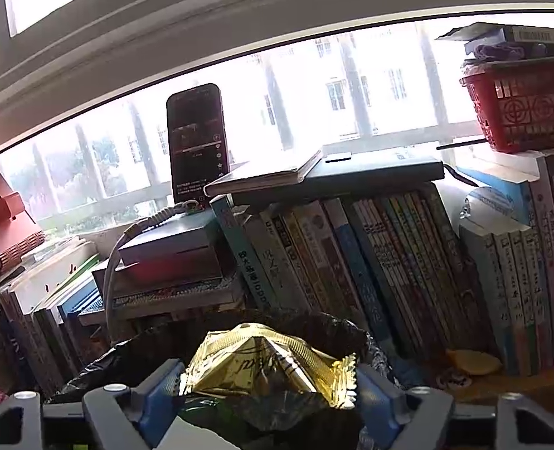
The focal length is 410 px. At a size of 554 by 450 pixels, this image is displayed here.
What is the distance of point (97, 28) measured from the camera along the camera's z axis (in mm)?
482

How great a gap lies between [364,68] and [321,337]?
414 mm

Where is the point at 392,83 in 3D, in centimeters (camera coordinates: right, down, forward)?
(16.5, -20.6, 56.2)

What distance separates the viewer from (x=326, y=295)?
17.00 inches

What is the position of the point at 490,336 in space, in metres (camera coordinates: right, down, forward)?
(0.231, 0.115, 0.395)

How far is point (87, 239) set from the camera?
0.622 meters

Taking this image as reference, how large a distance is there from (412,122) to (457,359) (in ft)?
1.118

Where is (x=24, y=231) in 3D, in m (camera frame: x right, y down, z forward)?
(-0.370, 0.001, 0.532)

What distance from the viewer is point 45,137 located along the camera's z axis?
0.676 m

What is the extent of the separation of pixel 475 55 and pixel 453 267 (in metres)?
0.215

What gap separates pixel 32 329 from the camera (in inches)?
17.13

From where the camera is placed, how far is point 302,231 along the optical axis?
16.57 inches

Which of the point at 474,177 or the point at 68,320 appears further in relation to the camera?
the point at 68,320

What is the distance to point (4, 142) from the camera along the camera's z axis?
0.580m

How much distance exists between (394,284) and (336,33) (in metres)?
0.316

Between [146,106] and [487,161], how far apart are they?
49.8 centimetres

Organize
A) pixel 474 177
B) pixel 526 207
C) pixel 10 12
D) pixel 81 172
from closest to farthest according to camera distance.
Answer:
pixel 526 207, pixel 474 177, pixel 10 12, pixel 81 172

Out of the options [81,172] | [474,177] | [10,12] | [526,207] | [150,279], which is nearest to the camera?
[526,207]

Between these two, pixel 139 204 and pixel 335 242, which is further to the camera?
pixel 139 204

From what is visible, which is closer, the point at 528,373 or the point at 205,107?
the point at 528,373

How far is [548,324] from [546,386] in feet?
0.214

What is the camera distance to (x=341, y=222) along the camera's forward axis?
1.356ft

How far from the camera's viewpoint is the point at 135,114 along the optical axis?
0.634 m
